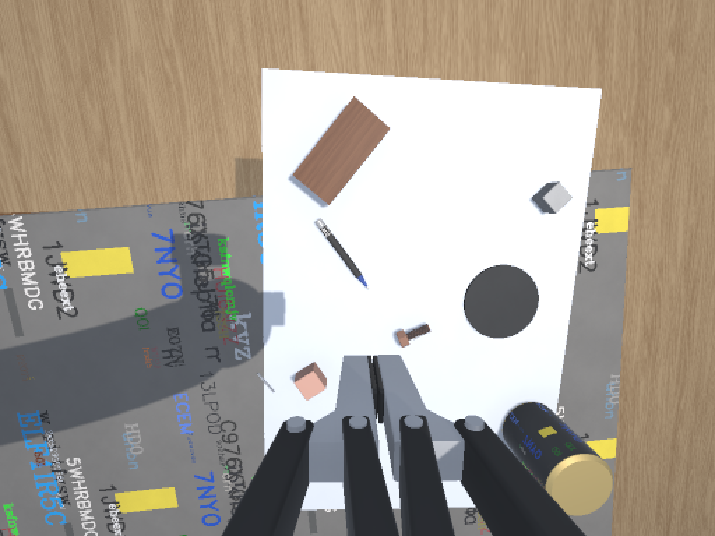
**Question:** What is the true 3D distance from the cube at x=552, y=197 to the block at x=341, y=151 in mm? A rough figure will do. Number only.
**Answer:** 243

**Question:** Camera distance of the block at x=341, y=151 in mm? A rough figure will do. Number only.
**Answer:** 383

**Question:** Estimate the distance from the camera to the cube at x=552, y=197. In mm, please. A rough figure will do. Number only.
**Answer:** 412

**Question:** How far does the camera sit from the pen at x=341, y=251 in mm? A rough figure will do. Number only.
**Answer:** 425

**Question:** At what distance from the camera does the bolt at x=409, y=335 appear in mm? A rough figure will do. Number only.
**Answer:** 444

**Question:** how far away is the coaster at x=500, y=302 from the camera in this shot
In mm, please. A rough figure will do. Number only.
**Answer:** 452

